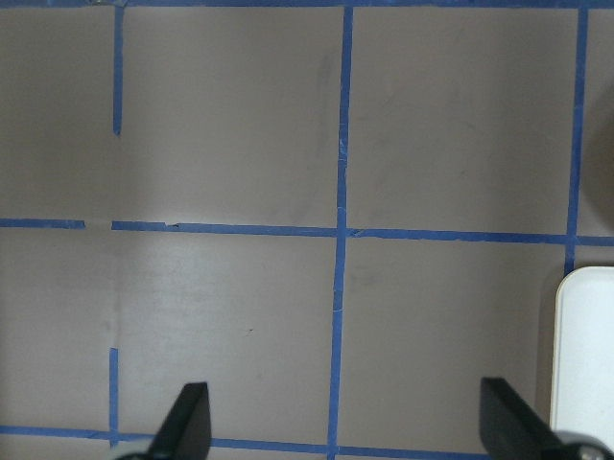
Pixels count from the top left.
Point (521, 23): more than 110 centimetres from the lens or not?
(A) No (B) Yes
A

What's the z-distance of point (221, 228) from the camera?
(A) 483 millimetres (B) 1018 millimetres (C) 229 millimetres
A

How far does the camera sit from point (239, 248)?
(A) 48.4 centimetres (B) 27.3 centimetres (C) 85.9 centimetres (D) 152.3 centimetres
A

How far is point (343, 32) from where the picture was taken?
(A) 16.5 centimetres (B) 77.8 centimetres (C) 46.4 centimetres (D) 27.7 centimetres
C

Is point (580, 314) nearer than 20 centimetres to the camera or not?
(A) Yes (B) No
B

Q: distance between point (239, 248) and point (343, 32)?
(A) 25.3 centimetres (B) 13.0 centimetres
A

